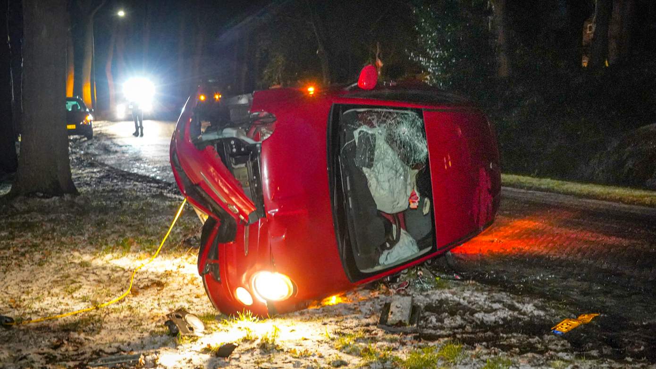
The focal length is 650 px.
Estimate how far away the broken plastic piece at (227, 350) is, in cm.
433.6
